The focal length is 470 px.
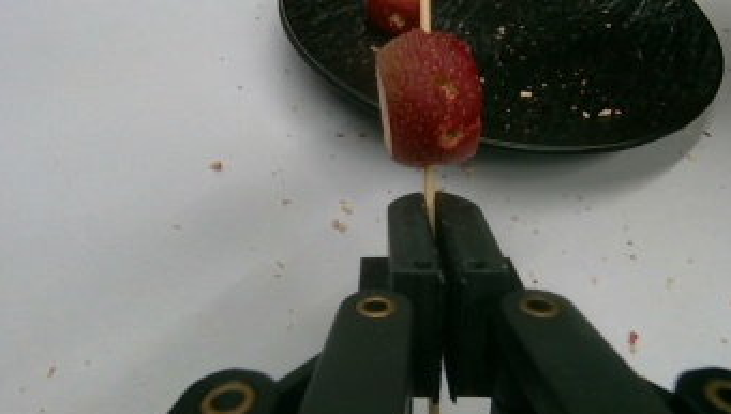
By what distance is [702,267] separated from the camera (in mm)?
160

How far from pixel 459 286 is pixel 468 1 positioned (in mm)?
215

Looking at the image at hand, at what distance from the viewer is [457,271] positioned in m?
0.077

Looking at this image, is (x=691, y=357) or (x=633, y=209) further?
(x=633, y=209)

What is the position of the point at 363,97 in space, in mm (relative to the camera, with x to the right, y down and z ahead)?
(-1, -41, 173)

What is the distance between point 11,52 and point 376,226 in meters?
0.191

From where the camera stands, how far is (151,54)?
0.221m

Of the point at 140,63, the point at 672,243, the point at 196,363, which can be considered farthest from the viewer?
the point at 140,63

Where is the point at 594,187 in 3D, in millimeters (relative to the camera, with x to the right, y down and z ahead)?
(91, -8, 181)

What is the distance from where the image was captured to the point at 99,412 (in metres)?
0.127

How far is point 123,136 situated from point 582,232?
0.595ft

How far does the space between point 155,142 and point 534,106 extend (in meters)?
0.155

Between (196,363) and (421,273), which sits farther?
(196,363)

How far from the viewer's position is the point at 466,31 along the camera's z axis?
0.230 meters

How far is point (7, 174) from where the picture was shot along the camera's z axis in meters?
0.175

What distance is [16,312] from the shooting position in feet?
0.468

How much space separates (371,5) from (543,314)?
185mm

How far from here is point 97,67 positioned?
214 mm

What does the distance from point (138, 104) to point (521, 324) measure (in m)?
0.190

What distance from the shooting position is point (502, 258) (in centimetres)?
7.9

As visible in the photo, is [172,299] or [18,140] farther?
[18,140]

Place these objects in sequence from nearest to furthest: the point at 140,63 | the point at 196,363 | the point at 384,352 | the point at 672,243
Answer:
the point at 384,352 < the point at 196,363 < the point at 672,243 < the point at 140,63

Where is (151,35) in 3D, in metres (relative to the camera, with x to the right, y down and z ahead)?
(-0.105, -0.084, 0.231)
